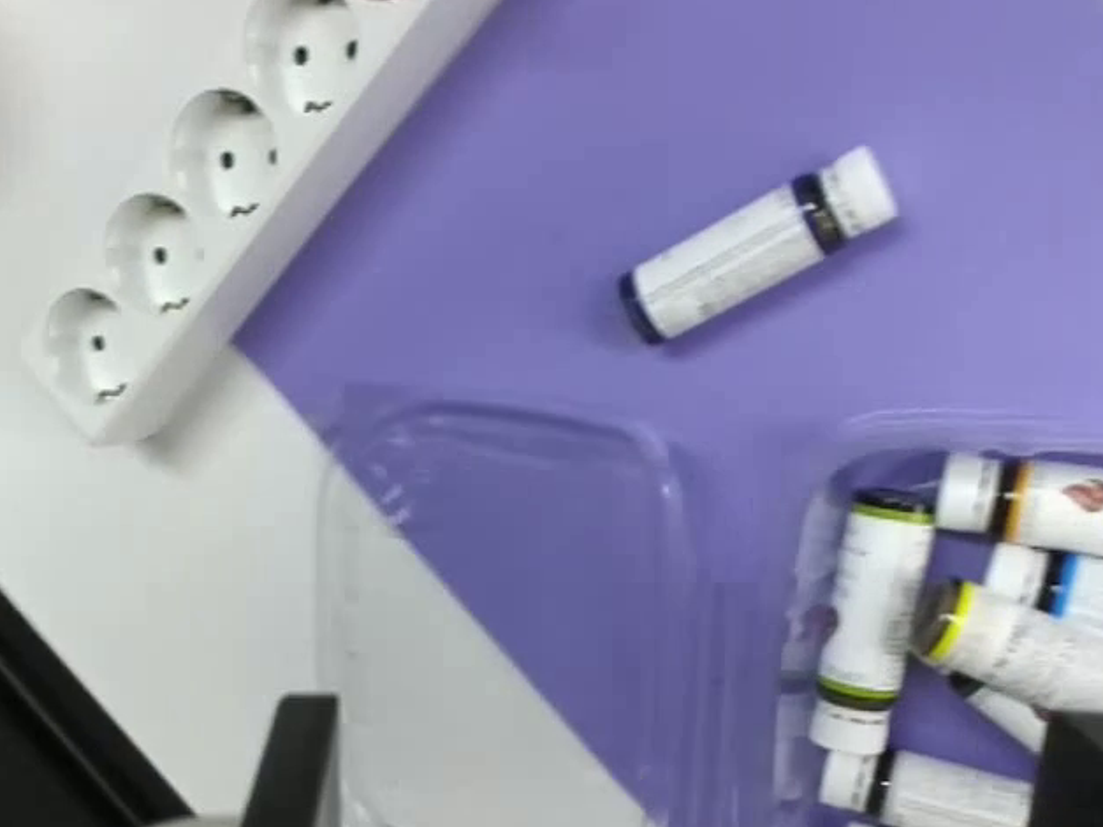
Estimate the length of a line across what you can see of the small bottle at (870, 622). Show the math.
True span ~ 7.8 cm
Opposite edges: (845, 750), (896, 493)
Span in the image = sqrt((896 - 845)**2 + (750 - 493)**2) = 262 px
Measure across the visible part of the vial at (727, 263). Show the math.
True span ~ 7.8 cm
Opposite edges: (630, 318), (884, 177)
Span in the image = sqrt((884 - 630)**2 + (318 - 177)**2) = 291 px
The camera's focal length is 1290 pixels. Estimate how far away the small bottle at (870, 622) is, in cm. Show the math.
Distance = focal length * true span / span in the image = 1290 * 7.8 / 262 = 38.4 cm
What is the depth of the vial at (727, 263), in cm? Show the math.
Distance = focal length * true span / span in the image = 1290 * 7.8 / 291 = 34.6 cm
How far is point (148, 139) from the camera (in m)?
0.460
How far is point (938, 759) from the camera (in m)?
0.394
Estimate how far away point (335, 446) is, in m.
0.462
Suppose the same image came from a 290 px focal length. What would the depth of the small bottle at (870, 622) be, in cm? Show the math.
Distance = focal length * true span / span in the image = 290 * 7.8 / 262 = 8.6 cm
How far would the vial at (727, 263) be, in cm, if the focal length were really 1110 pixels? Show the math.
Distance = focal length * true span / span in the image = 1110 * 7.8 / 291 = 29.8 cm
